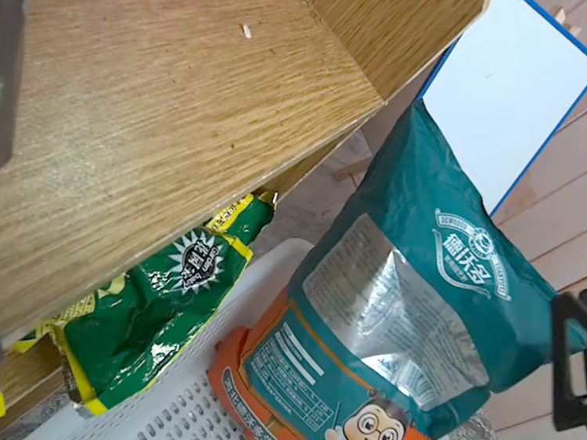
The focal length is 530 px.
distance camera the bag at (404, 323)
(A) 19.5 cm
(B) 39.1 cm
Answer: B
